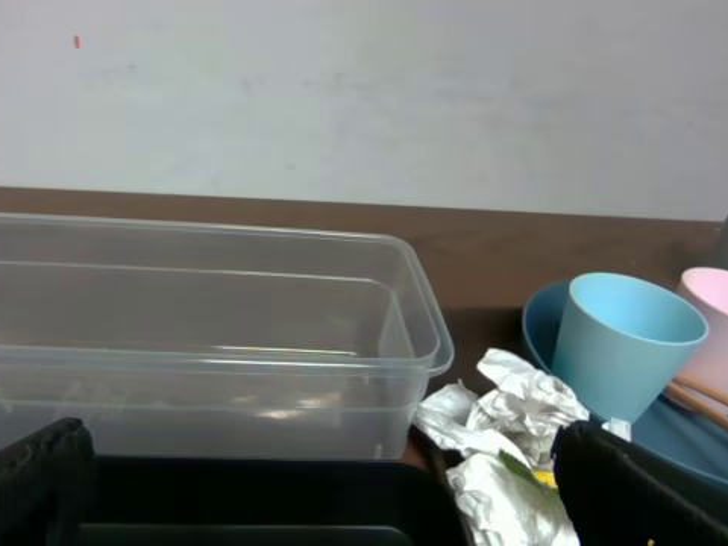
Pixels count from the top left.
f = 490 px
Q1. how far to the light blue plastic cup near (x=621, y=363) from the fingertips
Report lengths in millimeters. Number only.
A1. 255

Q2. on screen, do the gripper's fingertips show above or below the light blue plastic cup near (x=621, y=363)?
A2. below

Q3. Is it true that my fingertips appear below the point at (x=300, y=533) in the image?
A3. no

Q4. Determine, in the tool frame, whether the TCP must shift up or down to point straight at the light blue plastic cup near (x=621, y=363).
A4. down

